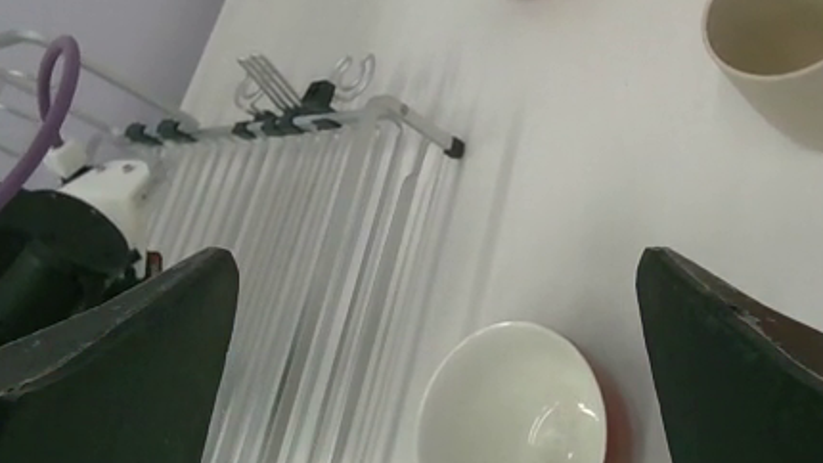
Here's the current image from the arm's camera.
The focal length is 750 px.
Question: L/R offset to the cream-beige mug from the tips? Round it. Use a full sentence.
Answer: I need to move sideways to line up with the cream-beige mug, and the move is 19 cm right.

Question: Does the TCP fall short of the cream-beige mug after 10 cm along its heading? Reply YES or NO.
Answer: YES

